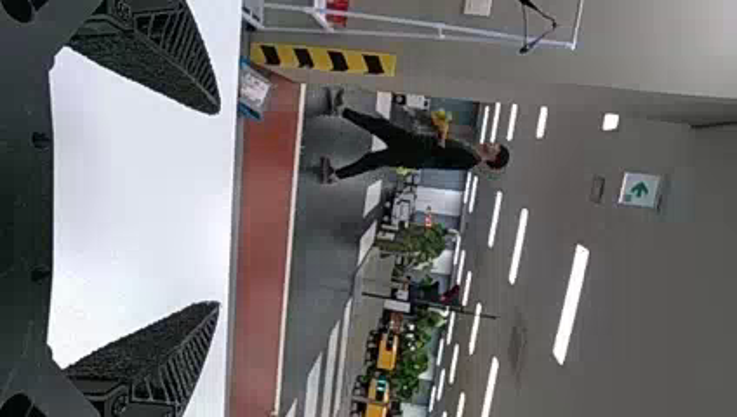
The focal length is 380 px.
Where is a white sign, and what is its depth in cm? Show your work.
Location: (638, 193)
Opposite edges: (622, 187), (658, 192)
Size in pixels = √((658 − 622)² + (192 − 187)²) = 36 px
True size ≈ 23.8 cm
Distance = focal length × true size / size in pixels = 380 × 23.8 / 36 = 251.2 cm
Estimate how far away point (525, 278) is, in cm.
561.8
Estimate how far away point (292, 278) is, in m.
3.402
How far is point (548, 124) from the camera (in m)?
5.574
